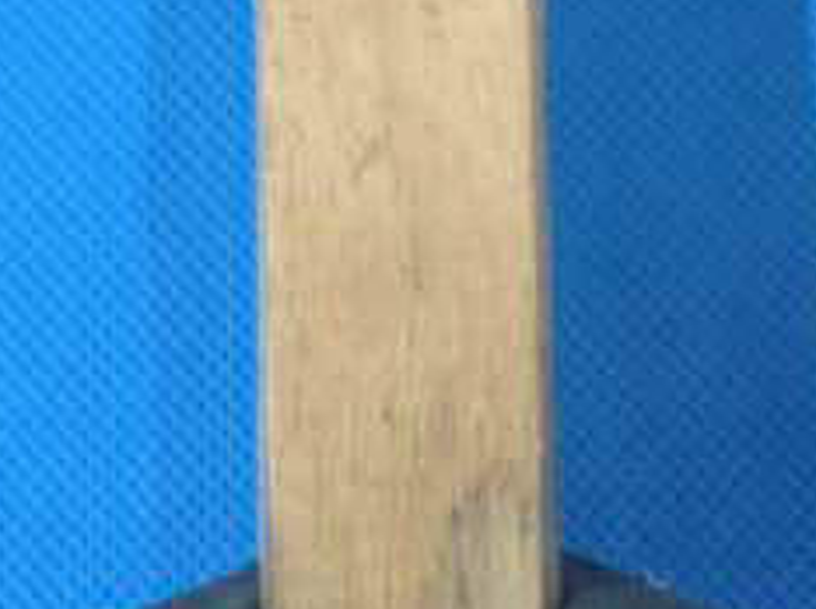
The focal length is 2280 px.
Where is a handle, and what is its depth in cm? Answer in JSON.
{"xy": [400, 250], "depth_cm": 13.1}
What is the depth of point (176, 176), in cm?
18.0
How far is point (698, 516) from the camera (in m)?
0.174
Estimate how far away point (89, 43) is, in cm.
18.2
